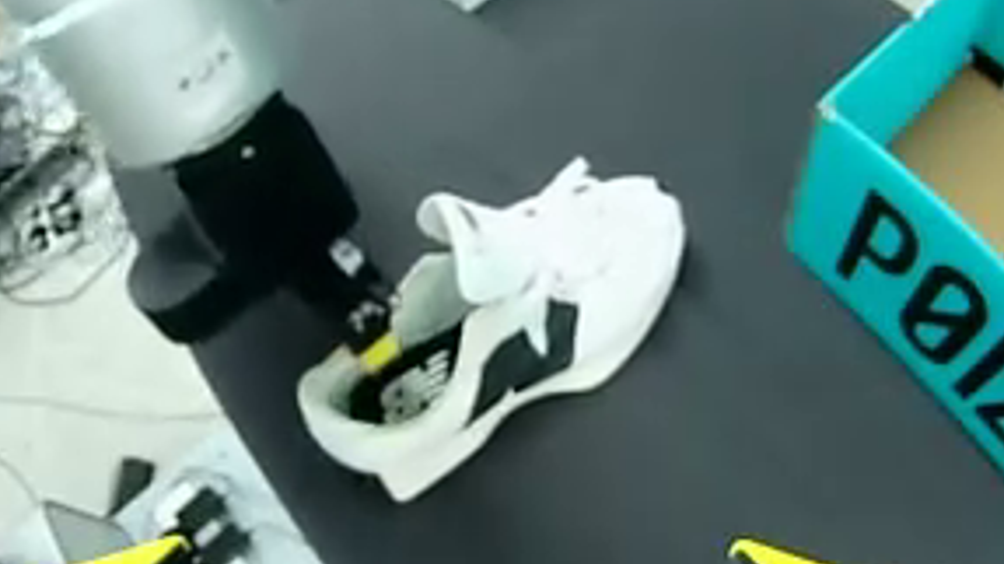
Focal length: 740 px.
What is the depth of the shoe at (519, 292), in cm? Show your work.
True size ≈ 24.5 cm
Opposite edges: (386, 483), (597, 182)
Apparent size = √((597 − 386)² + (483 − 182)²) = 368 px
Distance = focal length × true size / apparent size = 740 × 24.5 / 368 = 49.3 cm
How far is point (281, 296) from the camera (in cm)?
60.0
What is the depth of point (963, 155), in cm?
50.5
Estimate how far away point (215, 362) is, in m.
0.588
